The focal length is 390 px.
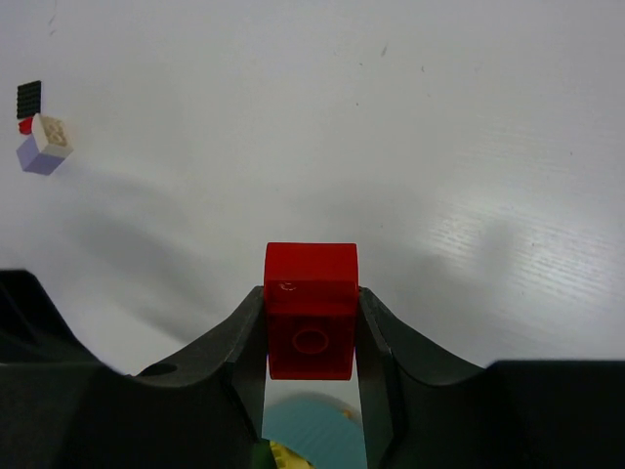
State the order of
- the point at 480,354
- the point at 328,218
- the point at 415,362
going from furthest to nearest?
the point at 328,218, the point at 480,354, the point at 415,362

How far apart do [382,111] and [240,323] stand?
26.7cm

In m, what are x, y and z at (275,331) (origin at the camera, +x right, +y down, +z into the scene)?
(-0.016, 0.033, 0.137)

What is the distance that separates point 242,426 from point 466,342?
0.814 feet

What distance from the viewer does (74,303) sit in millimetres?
478

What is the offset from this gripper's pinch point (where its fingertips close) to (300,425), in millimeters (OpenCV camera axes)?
(-11, 109, 120)

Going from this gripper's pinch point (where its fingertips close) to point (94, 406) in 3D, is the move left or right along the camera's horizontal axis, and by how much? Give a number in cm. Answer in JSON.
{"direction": "left", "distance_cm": 1.8}

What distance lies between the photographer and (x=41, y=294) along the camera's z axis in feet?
0.75

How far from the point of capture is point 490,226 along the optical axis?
0.944 feet

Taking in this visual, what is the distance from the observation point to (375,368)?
0.09 m

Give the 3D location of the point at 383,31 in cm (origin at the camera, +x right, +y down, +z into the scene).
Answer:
(5.4, -17.7, 32.5)

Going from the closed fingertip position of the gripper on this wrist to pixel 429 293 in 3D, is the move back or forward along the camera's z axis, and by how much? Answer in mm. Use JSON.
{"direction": "forward", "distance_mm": 156}

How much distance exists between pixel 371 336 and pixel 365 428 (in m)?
0.04

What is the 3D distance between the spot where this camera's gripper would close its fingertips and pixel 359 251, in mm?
185

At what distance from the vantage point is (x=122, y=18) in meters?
0.46

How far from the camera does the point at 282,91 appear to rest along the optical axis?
36.4 centimetres

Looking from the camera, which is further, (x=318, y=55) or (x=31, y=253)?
(x=31, y=253)

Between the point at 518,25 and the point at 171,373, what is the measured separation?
1.089ft

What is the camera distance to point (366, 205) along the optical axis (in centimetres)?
32.8

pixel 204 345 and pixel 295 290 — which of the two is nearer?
pixel 204 345

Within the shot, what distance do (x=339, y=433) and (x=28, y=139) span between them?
50.1cm

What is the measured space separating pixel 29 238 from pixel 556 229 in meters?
0.62

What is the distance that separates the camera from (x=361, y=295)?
0.429 feet

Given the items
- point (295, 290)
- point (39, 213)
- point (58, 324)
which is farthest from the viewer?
point (39, 213)

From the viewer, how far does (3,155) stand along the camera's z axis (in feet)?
1.80

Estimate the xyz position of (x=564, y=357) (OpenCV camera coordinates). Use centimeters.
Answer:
(17.2, 8.3, 26.7)
